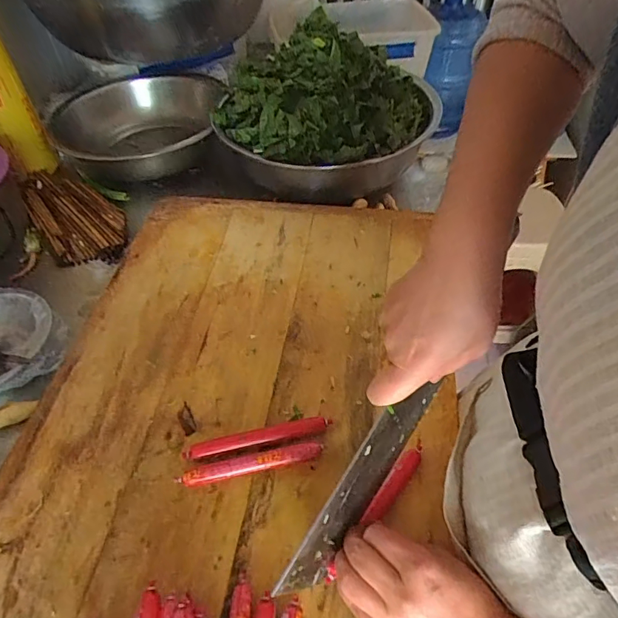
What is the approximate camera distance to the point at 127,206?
814 millimetres

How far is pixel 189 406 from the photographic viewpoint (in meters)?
0.494

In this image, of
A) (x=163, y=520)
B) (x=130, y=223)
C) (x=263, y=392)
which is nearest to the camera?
(x=163, y=520)

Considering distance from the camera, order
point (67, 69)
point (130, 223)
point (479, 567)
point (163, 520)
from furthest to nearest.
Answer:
point (67, 69) → point (130, 223) → point (163, 520) → point (479, 567)

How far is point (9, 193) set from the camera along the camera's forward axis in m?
0.754

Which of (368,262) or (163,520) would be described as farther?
(368,262)

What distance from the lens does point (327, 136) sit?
0.656 m

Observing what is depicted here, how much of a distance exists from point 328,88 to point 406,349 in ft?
1.631

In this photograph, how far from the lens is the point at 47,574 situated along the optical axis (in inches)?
15.43

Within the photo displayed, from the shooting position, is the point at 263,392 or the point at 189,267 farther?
the point at 189,267

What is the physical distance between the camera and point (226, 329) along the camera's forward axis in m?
0.564

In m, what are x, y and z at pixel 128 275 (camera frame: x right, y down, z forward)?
(-0.244, -0.045, 0.622)

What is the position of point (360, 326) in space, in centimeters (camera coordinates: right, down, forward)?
(6.2, 2.1, 55.0)

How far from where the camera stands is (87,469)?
0.450 metres

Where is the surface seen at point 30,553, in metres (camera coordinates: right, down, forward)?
(-0.243, 0.213, 0.401)

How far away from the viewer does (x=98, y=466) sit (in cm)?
45.2

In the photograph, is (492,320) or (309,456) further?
(309,456)

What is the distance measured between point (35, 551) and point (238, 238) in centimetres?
43.7

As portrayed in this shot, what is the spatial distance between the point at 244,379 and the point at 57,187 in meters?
0.600

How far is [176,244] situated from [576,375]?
571mm

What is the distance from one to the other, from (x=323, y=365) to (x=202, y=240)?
28.7 centimetres

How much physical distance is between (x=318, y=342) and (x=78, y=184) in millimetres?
615

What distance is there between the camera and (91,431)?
0.478 metres
